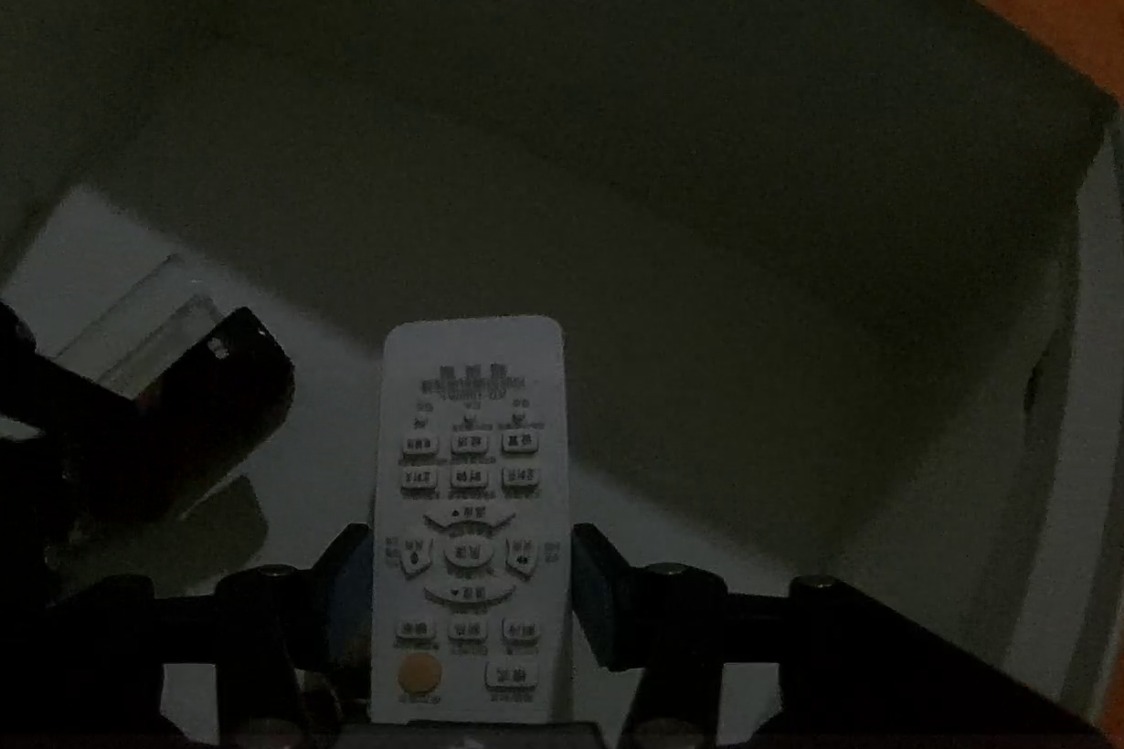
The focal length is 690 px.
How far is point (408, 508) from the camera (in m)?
0.133
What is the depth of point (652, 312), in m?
0.212
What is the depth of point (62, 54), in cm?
22.3
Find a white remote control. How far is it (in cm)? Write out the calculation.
Position in the image: (472, 522)
Opposite edges: (375, 517), (569, 522)
Span in the image = sqrt((569 - 375)**2 + (522 - 517)**2) = 194 px
Real span ~ 3.8 cm
Distance from the camera = focal length * real span / span in the image = 690 * 3.8 / 194 = 13.5 cm
